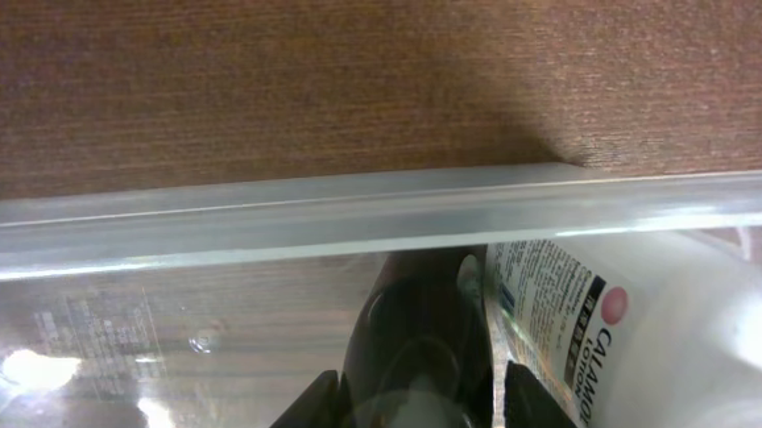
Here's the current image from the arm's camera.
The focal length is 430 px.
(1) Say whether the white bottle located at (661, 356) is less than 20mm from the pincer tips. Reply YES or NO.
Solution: NO
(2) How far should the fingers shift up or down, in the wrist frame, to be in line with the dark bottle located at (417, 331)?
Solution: up by 13mm
